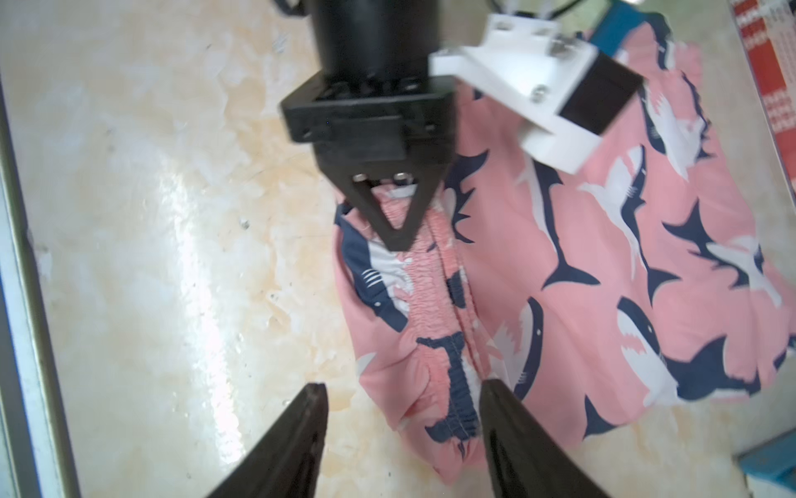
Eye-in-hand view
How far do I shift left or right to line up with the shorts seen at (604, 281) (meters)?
Right: 0.17 m.

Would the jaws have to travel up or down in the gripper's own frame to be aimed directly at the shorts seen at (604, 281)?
Down.

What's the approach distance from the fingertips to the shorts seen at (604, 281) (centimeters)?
Roughly 14 cm.

